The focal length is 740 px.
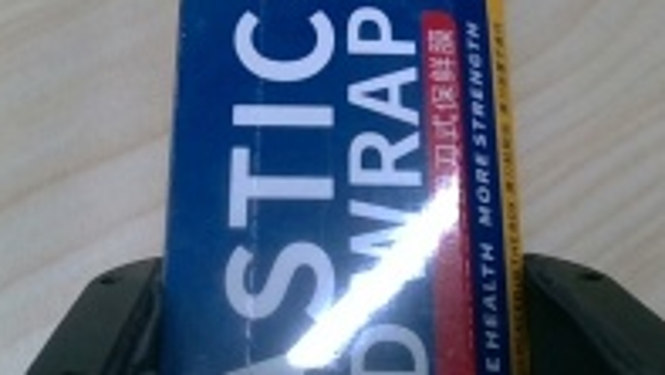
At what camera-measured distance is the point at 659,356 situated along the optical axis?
0.072 m

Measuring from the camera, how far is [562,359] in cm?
8.2

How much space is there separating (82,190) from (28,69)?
0.097 ft

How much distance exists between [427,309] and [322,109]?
28 millimetres

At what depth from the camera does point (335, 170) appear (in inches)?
3.54

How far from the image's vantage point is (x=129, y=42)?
0.160 metres

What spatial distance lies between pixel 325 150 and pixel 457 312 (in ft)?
0.082

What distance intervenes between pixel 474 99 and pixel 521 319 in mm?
28

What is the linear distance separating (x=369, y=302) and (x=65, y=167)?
8.8cm

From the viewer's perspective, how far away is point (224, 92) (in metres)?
0.094

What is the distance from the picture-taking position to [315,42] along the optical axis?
0.097 meters

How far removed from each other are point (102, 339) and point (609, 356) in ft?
0.167

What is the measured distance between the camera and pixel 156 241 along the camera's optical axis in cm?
14.5

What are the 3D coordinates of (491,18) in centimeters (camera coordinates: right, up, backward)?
(2.0, 2.2, -10.1)

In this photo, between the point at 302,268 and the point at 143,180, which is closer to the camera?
the point at 302,268

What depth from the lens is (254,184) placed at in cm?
8.9

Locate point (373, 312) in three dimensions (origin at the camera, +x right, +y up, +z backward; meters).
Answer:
(0.004, -0.014, -0.083)

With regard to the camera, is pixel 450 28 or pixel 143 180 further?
pixel 143 180

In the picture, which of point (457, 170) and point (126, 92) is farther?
point (126, 92)

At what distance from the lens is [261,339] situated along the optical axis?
0.082m

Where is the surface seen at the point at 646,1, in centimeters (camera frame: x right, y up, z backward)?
(7.6, 4.5, -19.2)
